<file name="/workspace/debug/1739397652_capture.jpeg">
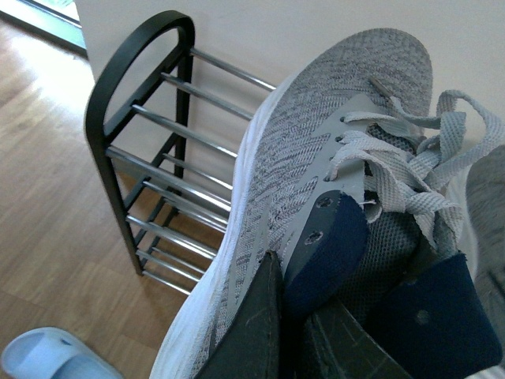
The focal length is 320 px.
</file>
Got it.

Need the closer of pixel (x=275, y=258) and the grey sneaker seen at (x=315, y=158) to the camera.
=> pixel (x=275, y=258)
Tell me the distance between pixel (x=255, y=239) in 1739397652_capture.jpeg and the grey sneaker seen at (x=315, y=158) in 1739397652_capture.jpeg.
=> 4 cm
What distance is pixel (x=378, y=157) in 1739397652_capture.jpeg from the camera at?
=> 10 cm
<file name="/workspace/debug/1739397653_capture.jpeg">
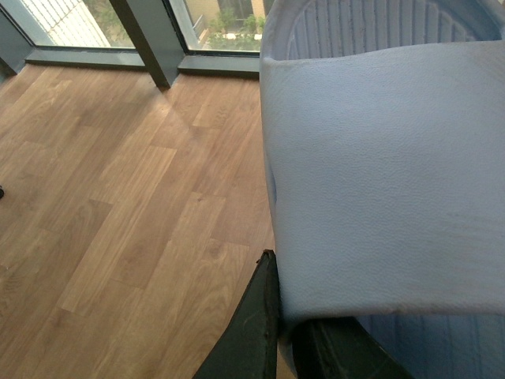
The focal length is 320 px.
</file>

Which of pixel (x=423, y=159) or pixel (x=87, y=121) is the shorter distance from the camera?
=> pixel (x=423, y=159)
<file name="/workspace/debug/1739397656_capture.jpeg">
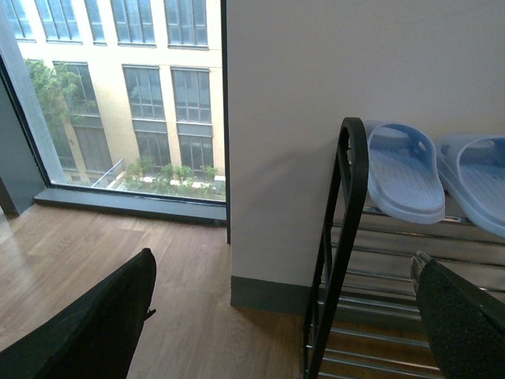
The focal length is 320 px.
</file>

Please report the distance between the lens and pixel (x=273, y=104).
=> 52 cm
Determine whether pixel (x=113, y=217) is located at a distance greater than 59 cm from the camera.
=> yes
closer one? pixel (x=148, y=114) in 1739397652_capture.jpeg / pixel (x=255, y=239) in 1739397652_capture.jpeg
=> pixel (x=255, y=239) in 1739397652_capture.jpeg
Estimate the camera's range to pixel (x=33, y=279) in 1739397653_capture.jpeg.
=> 83 cm
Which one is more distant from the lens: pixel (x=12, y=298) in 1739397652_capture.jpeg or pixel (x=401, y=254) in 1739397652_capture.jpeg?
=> pixel (x=12, y=298) in 1739397652_capture.jpeg
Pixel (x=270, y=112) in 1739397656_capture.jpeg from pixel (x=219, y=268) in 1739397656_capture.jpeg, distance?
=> 57 cm
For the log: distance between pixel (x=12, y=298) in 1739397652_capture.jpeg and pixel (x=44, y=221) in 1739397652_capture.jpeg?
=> 17 cm
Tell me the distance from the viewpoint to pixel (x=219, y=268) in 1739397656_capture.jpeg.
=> 94 cm
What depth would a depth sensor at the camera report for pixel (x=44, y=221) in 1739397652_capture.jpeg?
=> 72 cm
